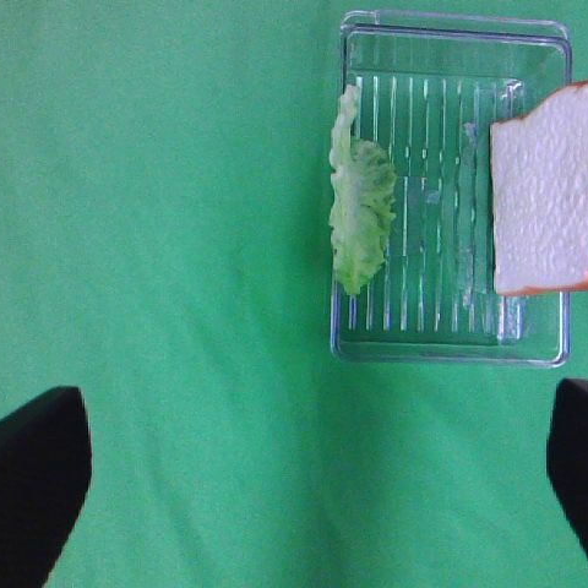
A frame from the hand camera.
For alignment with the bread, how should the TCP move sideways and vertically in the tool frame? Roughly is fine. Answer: 0.13 m right, then 0.01 m up.
